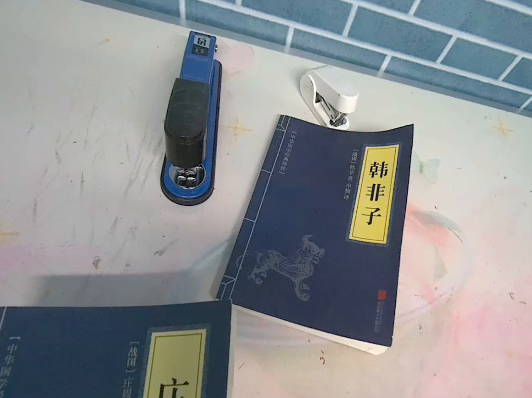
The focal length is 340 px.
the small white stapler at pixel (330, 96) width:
4 cm
